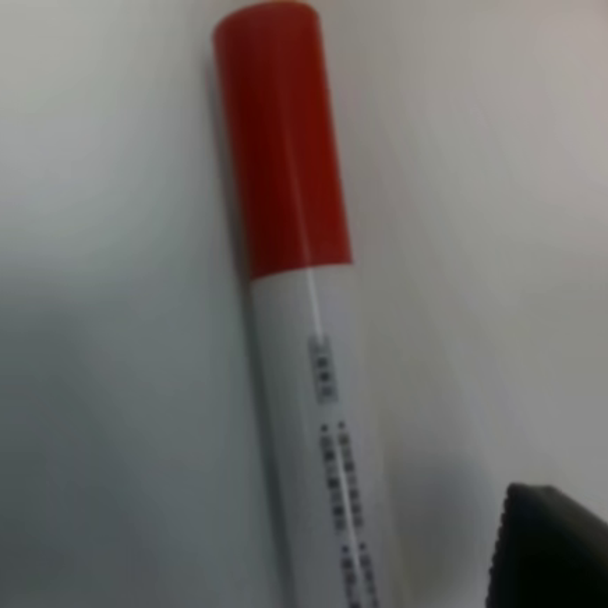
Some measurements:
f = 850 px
The pen at [314, 363] lies to the gripper's right.
Looking through the wrist camera, the vertical separation between the gripper's forward line and the pen at [314, 363] is 2.5 cm up.
Along where the gripper points, the separation between its tips and the pen at [314, 363] is 0.7 cm.
